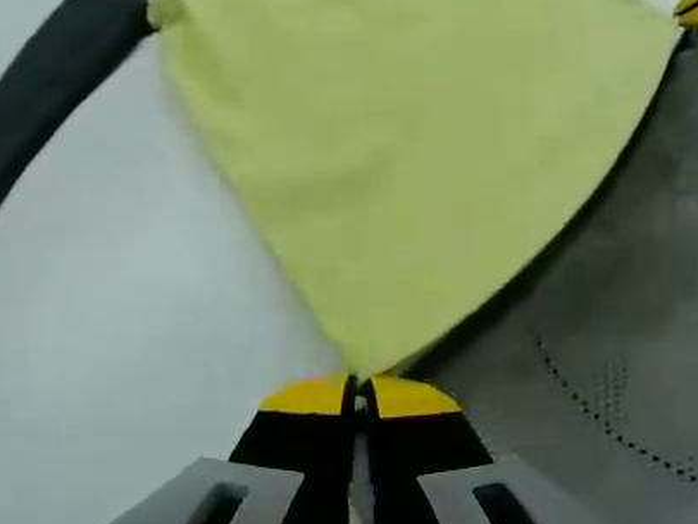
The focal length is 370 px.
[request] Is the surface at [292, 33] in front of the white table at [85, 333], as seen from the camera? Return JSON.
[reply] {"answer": false}
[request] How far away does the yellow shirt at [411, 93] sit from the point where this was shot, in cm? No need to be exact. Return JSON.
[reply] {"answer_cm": 16}
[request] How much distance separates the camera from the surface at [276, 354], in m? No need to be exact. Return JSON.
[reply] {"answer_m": 0.15}
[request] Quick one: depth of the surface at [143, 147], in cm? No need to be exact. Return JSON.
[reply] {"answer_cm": 16}
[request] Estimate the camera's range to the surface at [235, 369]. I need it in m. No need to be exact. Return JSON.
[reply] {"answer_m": 0.15}
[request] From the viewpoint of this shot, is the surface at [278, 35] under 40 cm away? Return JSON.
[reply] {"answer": true}
